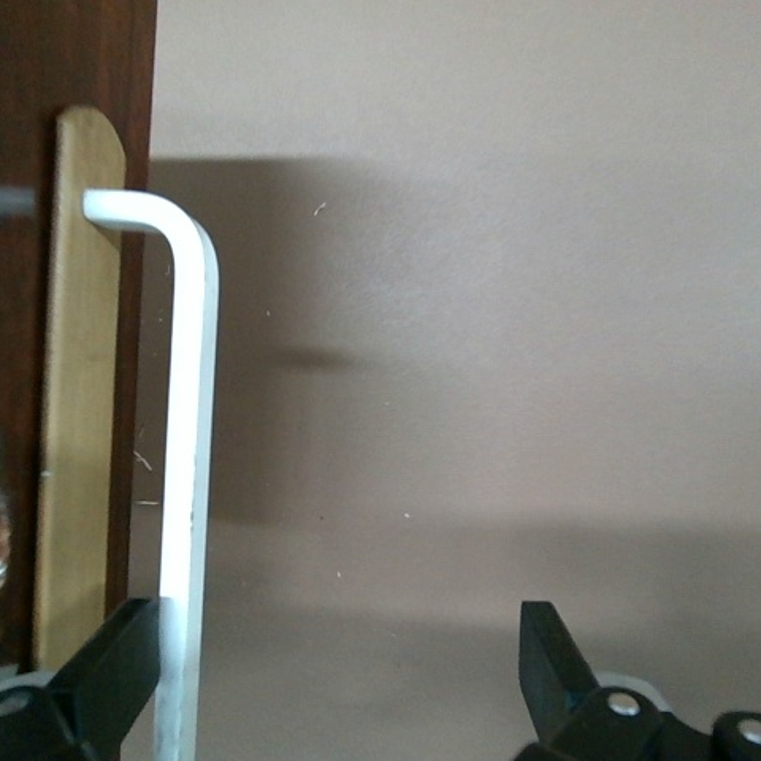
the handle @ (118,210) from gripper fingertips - 12 cm.
